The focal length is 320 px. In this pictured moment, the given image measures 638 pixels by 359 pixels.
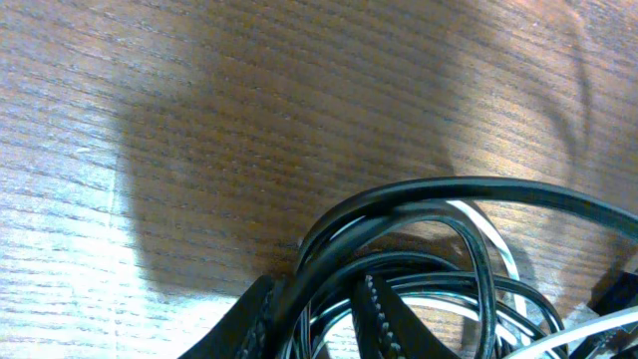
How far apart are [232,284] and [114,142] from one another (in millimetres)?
49

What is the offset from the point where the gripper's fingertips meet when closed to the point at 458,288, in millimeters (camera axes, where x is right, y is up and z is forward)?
(44, -1, 7)

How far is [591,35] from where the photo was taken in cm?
9.7

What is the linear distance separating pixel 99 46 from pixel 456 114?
92 millimetres

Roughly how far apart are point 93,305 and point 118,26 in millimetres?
71

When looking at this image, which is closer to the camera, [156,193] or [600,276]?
[156,193]

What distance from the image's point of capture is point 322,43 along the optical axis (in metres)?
0.081

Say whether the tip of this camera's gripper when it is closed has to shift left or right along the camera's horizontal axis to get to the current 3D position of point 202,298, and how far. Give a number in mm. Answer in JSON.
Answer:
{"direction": "left", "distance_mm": 33}

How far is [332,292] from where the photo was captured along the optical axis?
0.095 m

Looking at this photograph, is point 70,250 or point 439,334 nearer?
point 70,250

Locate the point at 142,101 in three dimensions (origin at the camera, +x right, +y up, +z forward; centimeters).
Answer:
(-4.2, 1.8, 7.6)

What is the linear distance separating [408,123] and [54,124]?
8.8 centimetres

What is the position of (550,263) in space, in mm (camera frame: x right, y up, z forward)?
(86, -31, 120)

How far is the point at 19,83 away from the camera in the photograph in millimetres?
70

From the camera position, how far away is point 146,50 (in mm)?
73

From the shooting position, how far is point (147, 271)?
0.285 feet

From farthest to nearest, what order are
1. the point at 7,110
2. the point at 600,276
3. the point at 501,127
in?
the point at 600,276 > the point at 501,127 > the point at 7,110

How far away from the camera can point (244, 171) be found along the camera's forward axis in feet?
0.280

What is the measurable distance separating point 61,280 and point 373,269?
8.3 cm

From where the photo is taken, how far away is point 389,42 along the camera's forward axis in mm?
85

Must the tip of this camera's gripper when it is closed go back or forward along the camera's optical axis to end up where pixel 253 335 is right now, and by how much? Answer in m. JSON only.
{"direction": "back", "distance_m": 0.026}

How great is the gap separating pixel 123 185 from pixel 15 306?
42mm

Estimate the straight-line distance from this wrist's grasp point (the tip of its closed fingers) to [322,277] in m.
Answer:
0.008

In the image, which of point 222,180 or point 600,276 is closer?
point 222,180

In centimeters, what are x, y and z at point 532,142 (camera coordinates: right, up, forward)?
(6.8, 1.2, 10.3)

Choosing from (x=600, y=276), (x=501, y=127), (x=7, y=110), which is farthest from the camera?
(x=600, y=276)

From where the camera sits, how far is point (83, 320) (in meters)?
0.086
